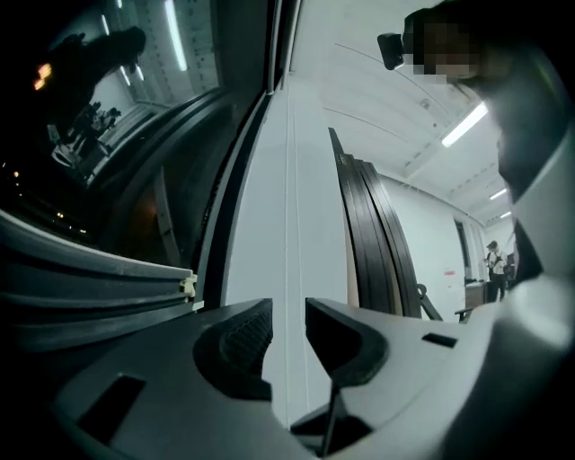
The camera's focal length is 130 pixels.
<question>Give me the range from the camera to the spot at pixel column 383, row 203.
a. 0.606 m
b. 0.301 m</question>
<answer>a</answer>
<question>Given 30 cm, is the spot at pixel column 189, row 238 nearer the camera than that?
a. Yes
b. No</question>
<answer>a</answer>
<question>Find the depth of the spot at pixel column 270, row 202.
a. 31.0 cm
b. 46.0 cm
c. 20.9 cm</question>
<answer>a</answer>
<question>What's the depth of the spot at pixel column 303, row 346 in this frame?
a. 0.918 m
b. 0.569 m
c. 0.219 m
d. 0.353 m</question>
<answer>c</answer>
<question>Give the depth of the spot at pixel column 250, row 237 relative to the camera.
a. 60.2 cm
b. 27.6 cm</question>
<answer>b</answer>
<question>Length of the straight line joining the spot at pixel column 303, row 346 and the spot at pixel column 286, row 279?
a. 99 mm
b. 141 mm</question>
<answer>b</answer>
